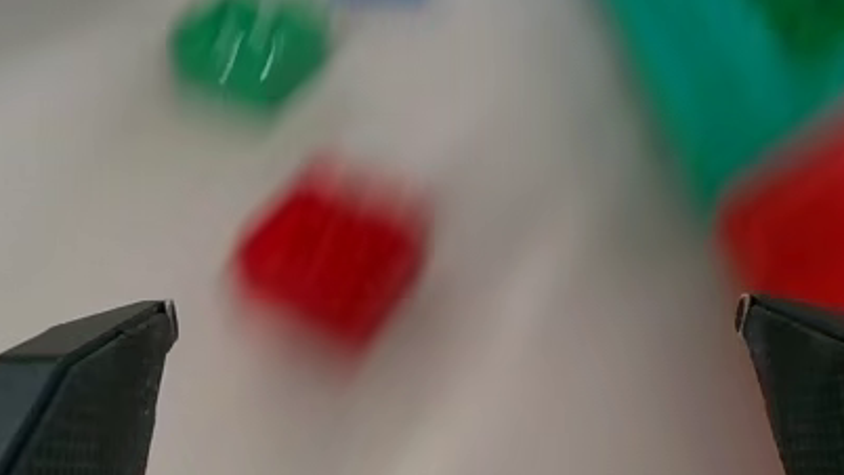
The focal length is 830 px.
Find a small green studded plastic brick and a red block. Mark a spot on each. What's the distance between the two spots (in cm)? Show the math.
Small green studded plastic brick: at (250, 45), depth ≈ 22.1 cm
Red block: at (334, 255), depth ≈ 17.3 cm
Difference in the image plane ≈ 6.2 cm
Depth difference = 22.1 − 17.3 = 4.8 cm
Straight-line distance = √(difference in the image plane² + depth difference²) = √(6.2² + 4.8²) = 7.8 cm
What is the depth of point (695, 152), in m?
0.186
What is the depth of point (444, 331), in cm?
18.3
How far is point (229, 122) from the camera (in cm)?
22.7
